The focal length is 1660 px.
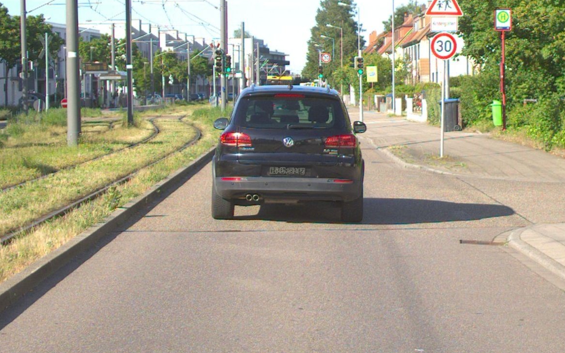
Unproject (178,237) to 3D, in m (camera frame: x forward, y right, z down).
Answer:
(17.93, -1.12, 0.65)

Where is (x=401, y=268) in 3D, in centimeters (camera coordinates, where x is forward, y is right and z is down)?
(1520, 108, 83)

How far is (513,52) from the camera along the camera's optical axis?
5235 centimetres

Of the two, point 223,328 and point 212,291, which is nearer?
point 223,328

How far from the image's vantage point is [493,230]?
1974 centimetres

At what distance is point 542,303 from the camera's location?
12.9m

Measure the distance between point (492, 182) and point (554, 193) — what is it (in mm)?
2855

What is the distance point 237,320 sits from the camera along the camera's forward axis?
1156 cm

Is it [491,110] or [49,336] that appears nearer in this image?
[49,336]

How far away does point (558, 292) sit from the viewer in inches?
539

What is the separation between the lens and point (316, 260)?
15.8m

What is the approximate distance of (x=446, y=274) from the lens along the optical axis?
14.8m

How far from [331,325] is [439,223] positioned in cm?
938

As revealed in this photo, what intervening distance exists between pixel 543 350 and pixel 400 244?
742 cm

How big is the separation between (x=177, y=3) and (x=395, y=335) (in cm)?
6882

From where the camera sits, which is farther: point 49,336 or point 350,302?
point 350,302

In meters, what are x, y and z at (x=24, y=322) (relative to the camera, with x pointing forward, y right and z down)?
(11.29, -1.73, 0.97)

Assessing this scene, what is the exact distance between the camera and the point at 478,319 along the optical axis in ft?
38.7

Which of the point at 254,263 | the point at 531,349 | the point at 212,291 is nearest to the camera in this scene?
the point at 531,349

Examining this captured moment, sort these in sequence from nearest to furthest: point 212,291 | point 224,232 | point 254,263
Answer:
1. point 212,291
2. point 254,263
3. point 224,232

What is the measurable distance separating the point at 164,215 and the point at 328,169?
2.66 metres

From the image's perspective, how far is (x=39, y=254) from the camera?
15168 millimetres

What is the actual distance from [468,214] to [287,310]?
1023 cm
